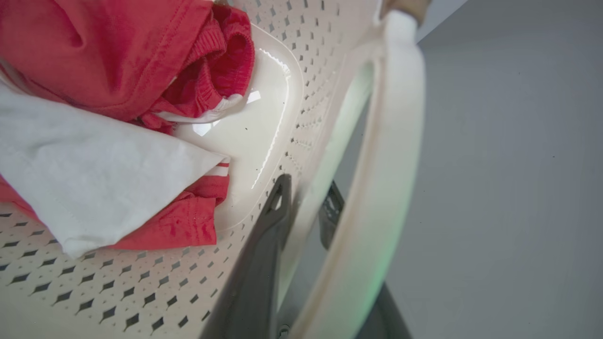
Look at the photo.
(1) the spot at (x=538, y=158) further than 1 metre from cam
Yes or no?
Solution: No
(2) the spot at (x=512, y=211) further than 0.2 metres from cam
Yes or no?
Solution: Yes
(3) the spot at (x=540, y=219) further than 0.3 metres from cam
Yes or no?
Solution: Yes
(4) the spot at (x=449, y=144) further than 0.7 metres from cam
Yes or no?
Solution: No
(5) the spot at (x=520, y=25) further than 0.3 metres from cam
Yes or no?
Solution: Yes
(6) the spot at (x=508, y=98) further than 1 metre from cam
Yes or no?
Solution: No
